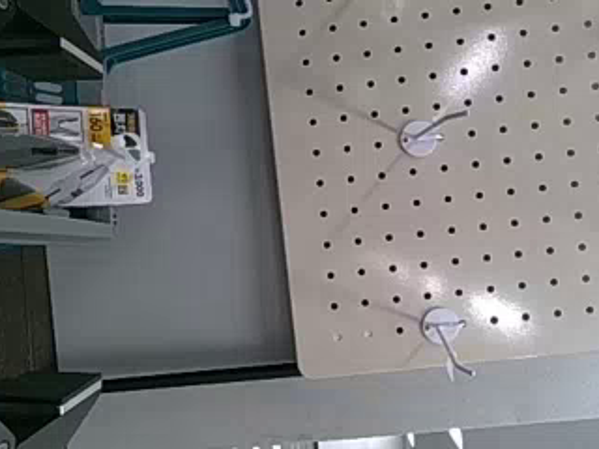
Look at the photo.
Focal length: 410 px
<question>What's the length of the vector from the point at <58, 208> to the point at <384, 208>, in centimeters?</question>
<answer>26.4cm.</answer>
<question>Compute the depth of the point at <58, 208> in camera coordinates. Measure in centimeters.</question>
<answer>27.5cm.</answer>
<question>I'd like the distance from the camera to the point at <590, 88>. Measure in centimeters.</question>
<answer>36.7cm.</answer>
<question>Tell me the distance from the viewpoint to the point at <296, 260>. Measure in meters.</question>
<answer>0.381m.</answer>
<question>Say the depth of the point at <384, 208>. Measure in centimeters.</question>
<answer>37.8cm.</answer>
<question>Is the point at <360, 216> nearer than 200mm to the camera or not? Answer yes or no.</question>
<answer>No.</answer>
